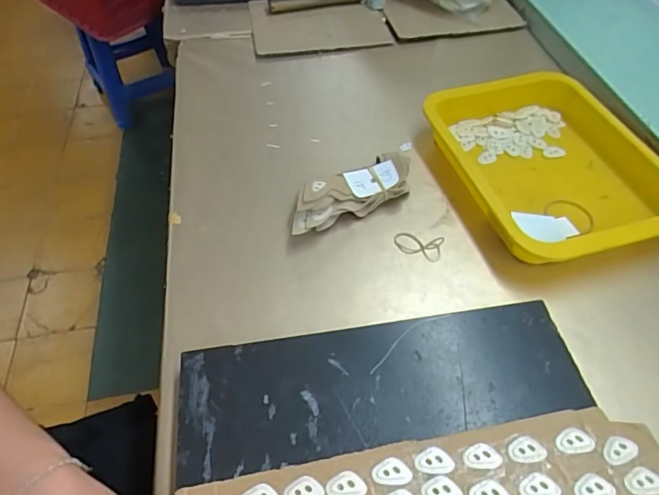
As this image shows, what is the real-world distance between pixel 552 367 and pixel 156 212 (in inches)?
51.33

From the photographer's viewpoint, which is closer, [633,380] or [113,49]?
[633,380]

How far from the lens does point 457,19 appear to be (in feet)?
2.375

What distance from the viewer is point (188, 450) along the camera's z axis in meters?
0.332

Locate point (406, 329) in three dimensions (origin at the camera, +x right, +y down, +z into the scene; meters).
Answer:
(0.063, 0.067, 0.389)

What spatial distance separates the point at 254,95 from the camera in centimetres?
63.5

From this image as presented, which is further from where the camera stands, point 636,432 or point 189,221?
point 189,221

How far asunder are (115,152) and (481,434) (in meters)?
1.604

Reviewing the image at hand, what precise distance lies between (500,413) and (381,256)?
17.9 centimetres

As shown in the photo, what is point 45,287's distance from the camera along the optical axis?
4.223 feet

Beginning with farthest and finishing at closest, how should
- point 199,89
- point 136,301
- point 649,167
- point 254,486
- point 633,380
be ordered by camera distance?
point 136,301
point 199,89
point 649,167
point 633,380
point 254,486

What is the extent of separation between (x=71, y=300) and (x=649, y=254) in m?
1.282

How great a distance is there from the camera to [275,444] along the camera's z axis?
13.18 inches

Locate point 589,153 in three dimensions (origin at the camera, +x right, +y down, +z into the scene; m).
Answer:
(0.306, -0.110, 0.561)

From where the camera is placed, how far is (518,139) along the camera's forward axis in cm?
55.8

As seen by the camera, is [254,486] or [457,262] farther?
[457,262]

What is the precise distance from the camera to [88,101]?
5.746ft

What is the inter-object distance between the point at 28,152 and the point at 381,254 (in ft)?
5.167

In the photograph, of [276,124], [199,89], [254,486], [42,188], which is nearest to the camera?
[254,486]

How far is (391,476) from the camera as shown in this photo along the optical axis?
0.316 m

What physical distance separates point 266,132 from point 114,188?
1.136 m

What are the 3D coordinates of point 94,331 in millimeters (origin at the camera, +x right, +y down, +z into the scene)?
(-603, 215, 1221)

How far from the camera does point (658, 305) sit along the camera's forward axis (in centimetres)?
43.3
